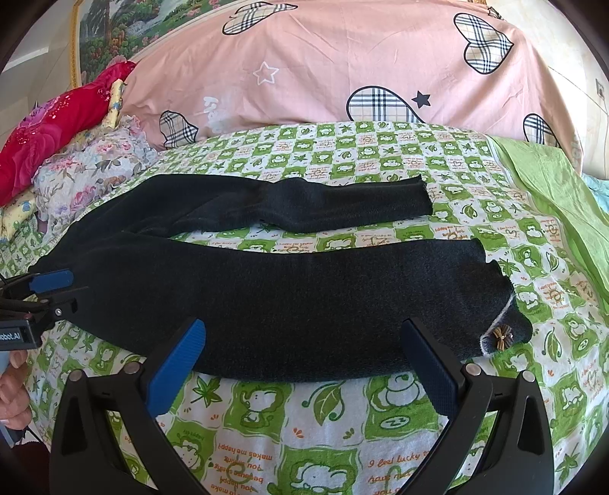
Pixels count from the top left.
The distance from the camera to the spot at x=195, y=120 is 20.0 inches.
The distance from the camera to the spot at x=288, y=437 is 3.7 inches.
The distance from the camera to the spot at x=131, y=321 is 6.6 inches.
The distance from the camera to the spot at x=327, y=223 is 9.8 inches.
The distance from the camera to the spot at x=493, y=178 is 10.8 inches.
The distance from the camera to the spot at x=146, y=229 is 11.0 inches.
